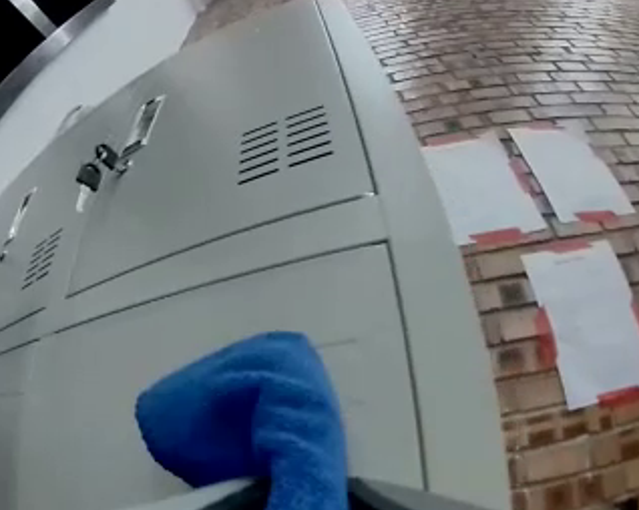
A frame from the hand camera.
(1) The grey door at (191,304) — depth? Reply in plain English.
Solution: Seen from the camera, the grey door at (191,304) lies at a depth of 164 mm.
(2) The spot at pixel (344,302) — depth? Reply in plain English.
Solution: Seen from the camera, the spot at pixel (344,302) lies at a depth of 137 mm.
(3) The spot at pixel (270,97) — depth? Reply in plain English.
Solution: Seen from the camera, the spot at pixel (270,97) lies at a depth of 259 mm.
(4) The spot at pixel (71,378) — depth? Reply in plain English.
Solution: Seen from the camera, the spot at pixel (71,378) lies at a depth of 167 mm.
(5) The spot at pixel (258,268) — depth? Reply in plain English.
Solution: Seen from the camera, the spot at pixel (258,268) lies at a depth of 163 mm.
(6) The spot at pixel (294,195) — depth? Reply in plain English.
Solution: Seen from the camera, the spot at pixel (294,195) lies at a depth of 183 mm.
